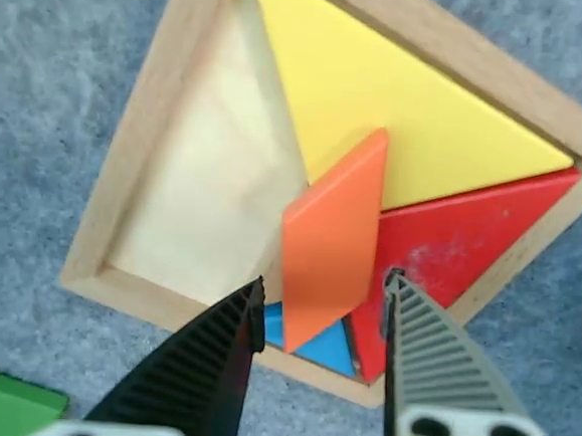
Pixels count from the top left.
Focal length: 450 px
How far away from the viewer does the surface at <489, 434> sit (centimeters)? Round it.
roughly 7 centimeters
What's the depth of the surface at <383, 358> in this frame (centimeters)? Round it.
roughly 15 centimeters
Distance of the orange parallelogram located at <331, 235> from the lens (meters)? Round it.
roughly 0.12 meters
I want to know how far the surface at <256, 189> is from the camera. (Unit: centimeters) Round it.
roughly 13 centimeters
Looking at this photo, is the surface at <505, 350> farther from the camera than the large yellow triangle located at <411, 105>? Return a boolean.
true
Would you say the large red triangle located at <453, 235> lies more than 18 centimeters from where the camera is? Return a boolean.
false
